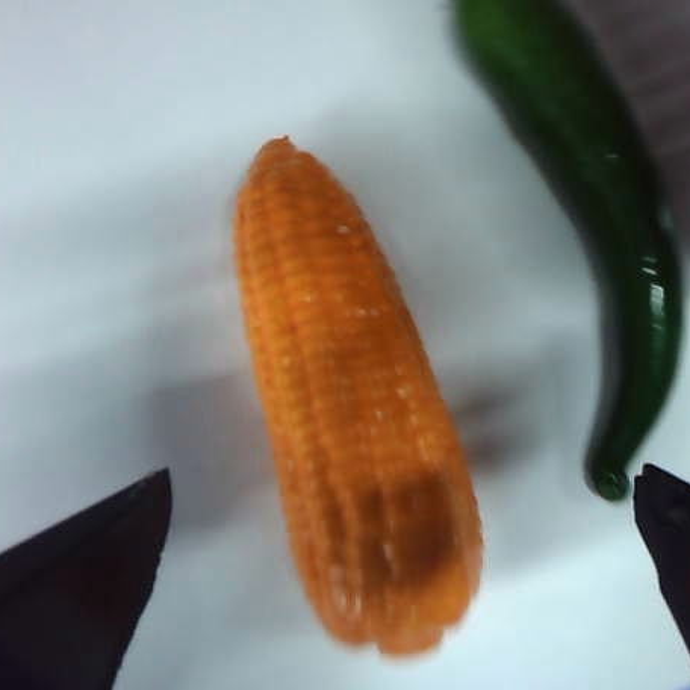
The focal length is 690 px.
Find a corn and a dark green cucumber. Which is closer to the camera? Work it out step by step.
Corn: at (372, 475), depth ≈ 16.3 cm
Dark green cucumber: at (537, 62), depth ≈ 19.5 cm
Depths: 16.3 < 19.5
Answer: corn
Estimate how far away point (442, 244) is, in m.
0.217
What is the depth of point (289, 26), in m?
0.220
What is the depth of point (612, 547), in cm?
21.2
